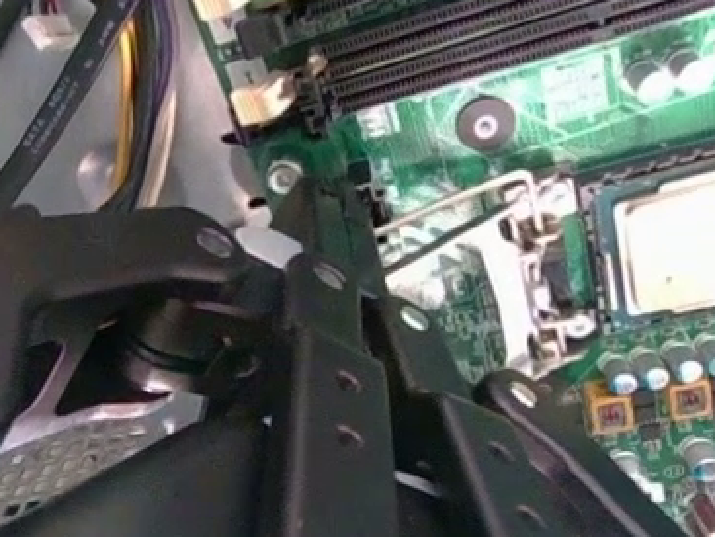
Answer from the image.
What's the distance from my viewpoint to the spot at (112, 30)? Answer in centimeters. 13.9 centimeters.
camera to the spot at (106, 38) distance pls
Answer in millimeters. 140 millimeters.
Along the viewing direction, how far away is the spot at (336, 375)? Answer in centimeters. 9.5 centimeters.
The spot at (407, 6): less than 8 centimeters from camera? No.
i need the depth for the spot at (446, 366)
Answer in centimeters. 12.0 centimeters.
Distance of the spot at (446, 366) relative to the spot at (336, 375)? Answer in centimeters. 3.0 centimeters.
